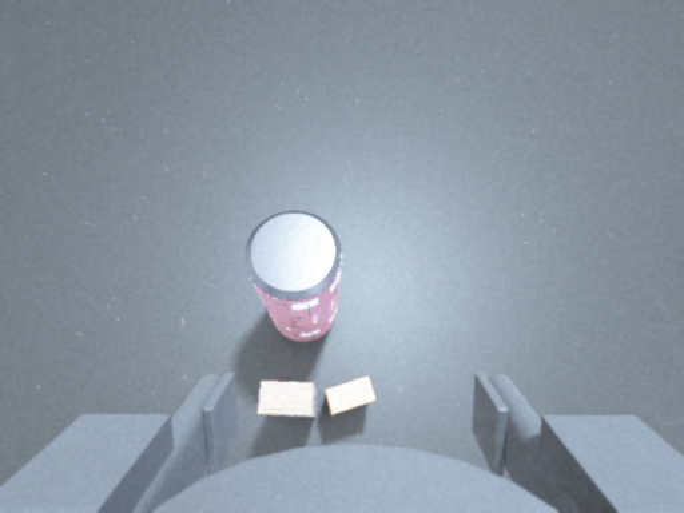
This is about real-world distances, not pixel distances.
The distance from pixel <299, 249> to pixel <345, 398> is 113 millimeters.
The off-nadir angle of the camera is 21 deg.
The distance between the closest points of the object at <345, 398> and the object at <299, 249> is 43 millimeters.
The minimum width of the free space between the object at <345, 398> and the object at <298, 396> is 7 millimeters.
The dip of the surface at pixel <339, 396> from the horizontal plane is 0 deg.
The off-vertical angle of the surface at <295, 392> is 90 deg.
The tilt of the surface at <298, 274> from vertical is 90 deg.
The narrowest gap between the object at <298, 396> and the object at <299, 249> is 39 millimeters.
